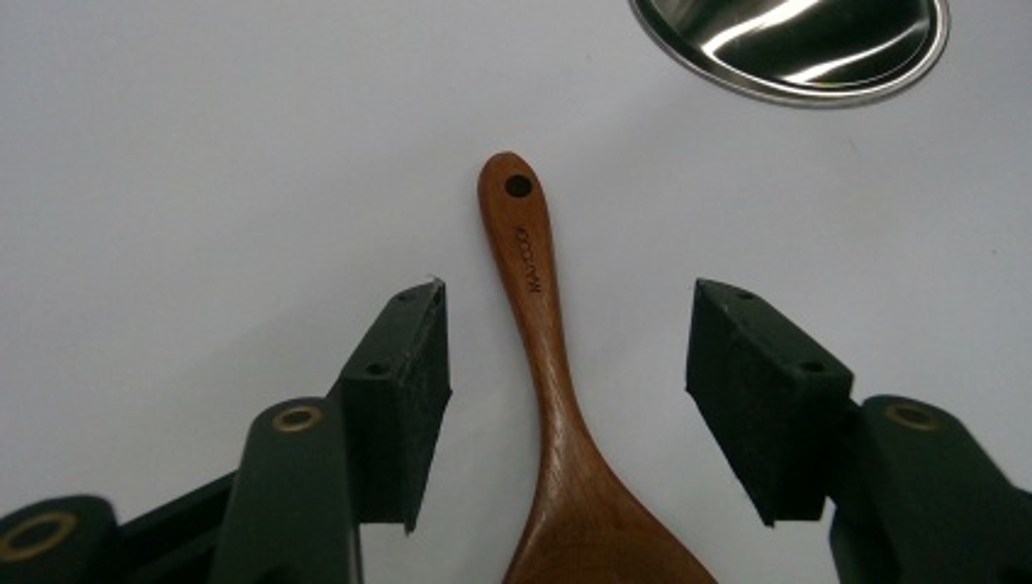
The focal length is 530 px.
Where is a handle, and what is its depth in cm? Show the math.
Pixel: (514, 208)
Edges: (509, 303), (558, 291)
Size in pixels = sqrt((558 - 509)^2 + (303 - 291)^2) = 50 px
True size ≈ 1.6 cm
Distance = focal length * true size / size in pixels = 530 * 1.6 / 50 = 17.0 cm
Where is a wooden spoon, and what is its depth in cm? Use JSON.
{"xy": [597, 541], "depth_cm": 13.9}
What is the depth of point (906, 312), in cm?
18.1
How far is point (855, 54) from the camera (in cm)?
22.8
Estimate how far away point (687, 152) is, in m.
0.209
